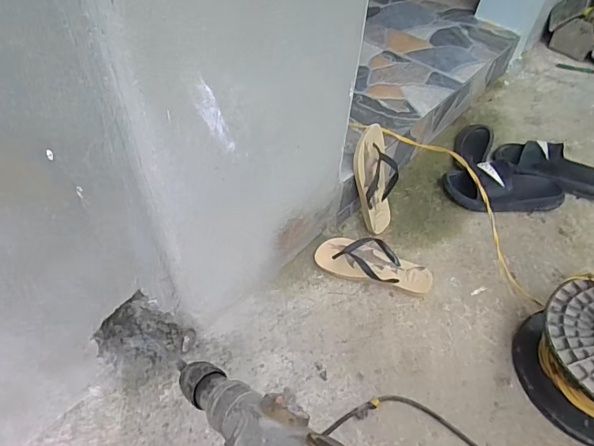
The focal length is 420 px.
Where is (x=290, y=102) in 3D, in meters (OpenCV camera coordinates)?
(-0.009, -0.155, 0.540)

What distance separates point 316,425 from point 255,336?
17.3 centimetres

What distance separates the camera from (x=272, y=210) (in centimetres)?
66.4

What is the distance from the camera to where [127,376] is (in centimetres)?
65.7

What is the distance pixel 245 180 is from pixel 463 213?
58.7 centimetres

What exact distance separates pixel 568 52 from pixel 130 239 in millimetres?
1525

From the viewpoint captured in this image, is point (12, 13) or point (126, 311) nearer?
point (12, 13)

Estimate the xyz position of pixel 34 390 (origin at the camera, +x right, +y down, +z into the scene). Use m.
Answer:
(-0.334, 0.213, 0.537)

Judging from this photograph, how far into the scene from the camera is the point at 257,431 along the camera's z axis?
42.8 centimetres

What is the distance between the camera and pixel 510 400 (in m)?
0.677

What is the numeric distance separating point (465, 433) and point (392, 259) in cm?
32.5

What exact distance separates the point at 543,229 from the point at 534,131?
0.368 meters

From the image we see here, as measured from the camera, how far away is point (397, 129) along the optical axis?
909 millimetres

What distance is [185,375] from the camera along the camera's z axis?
546mm

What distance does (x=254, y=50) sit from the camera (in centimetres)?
44.7

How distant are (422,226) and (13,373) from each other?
76.3 cm

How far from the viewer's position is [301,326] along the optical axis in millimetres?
743

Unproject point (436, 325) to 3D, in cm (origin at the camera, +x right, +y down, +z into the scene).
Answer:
(25.5, 18.8, 76.4)

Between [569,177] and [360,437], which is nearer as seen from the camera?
[360,437]

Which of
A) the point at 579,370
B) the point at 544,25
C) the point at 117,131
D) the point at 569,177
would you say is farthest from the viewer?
the point at 544,25

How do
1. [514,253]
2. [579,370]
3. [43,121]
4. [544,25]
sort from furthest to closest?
[544,25]
[514,253]
[579,370]
[43,121]

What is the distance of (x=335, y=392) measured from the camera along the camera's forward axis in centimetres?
67.1

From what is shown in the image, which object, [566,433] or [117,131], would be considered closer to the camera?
[117,131]
